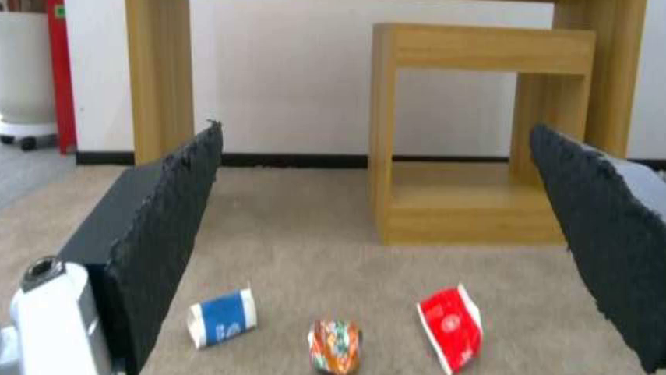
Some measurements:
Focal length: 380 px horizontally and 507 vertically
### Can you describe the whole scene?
Three small items lie in a loose row on a beige carpet-like floor: a blue and white one on the left, a crumpled multicoloured one in the middle and a red and white one on the right. Dark gripper fingers frame the view on both sides. Behind the items are light wooden furniture and a white wall with a black baseboard, with a white pot-like container and something red at the far left.

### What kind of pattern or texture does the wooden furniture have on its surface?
Wood grain

### Measured side to side, is the red paper box at (451, 328) larger than 16 centimeters?
no

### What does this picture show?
A gripper with two dark, rough-edged fingers faces three small, colourful pieces of litter on a beige floor, with wooden furniture behind them.

